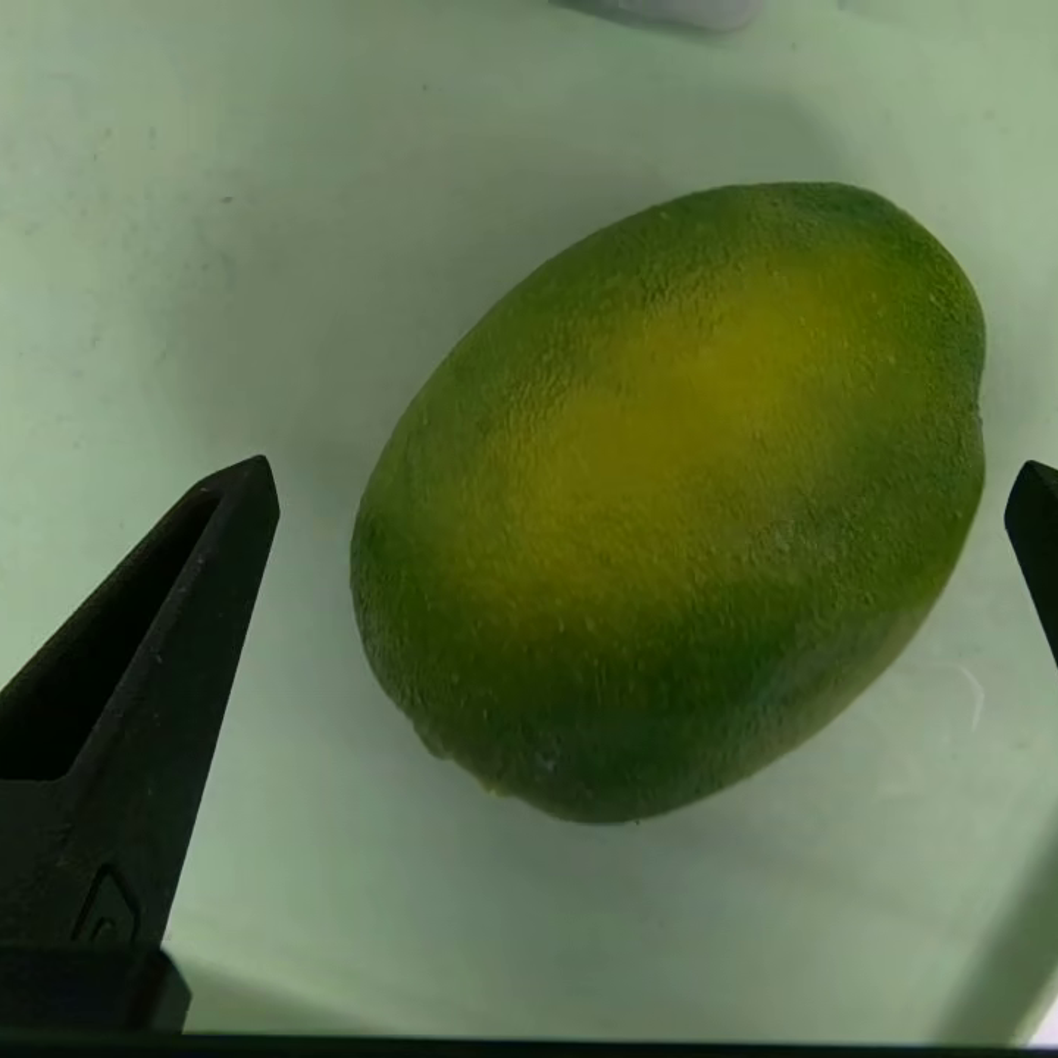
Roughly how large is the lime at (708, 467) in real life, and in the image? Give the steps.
Real span ≈ 8.1 cm
Edge pixels: (428, 749), (937, 239)
Span in the image = √((937 − 428)² + (749 − 239)²) = 721 px
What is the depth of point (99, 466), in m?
0.16
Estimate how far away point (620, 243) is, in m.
0.10
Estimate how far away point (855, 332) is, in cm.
9.5
